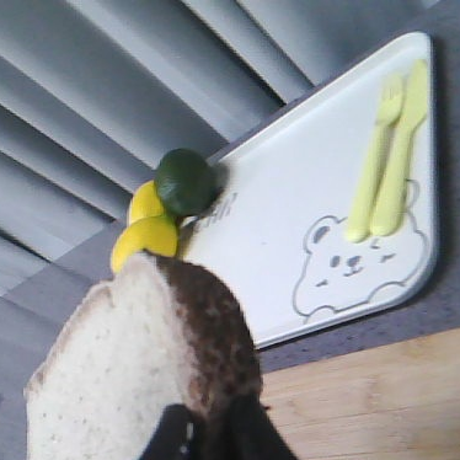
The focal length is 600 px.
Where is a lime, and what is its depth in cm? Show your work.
Position in the image: (183, 175)
Edge pixels: (185, 149), (185, 215)
Apparent span = 215 - 149 = 66 px
Real span ≈ 7.3 cm
Distance = focal length * real span / apparent span = 600 * 7.3 / 66 = 66.4 cm
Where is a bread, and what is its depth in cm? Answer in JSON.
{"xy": [156, 337], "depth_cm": 12.8}
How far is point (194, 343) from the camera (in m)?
0.113
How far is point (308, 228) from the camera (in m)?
0.499
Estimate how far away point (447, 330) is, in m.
0.346
